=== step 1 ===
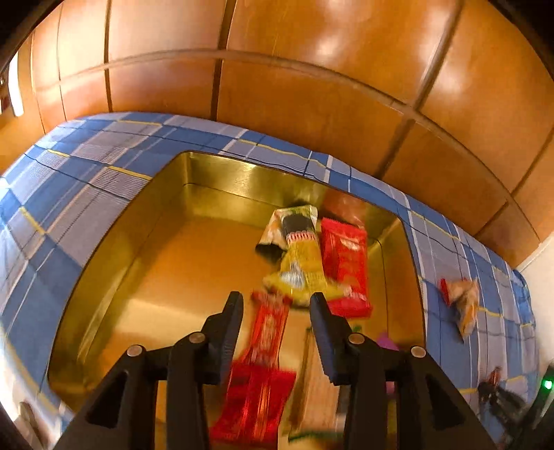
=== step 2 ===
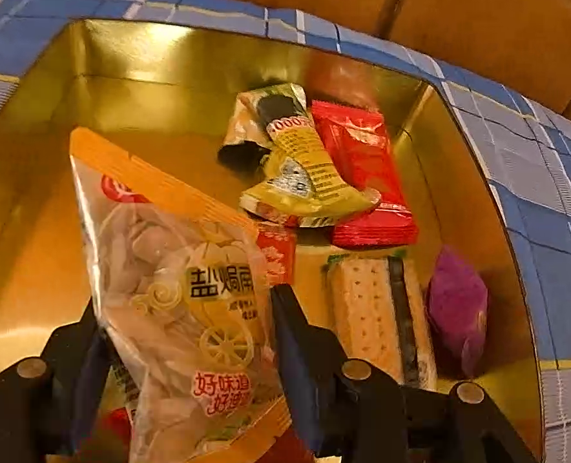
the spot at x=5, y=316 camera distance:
15.3 cm.
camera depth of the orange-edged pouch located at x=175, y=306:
9.8 cm.
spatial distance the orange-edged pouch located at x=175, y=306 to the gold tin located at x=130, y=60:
22.3 cm.
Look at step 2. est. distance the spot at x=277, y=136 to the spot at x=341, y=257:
7.7 cm.
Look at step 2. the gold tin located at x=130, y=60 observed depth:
25.0 cm.
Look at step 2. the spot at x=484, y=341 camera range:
18.6 cm.
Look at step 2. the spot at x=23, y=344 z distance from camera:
15.0 cm.
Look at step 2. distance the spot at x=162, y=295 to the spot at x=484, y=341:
16.9 cm.
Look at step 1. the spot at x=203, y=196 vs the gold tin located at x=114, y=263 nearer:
The gold tin located at x=114, y=263.
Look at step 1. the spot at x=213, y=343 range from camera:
7.4 cm.
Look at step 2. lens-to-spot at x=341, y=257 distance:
21.0 cm.
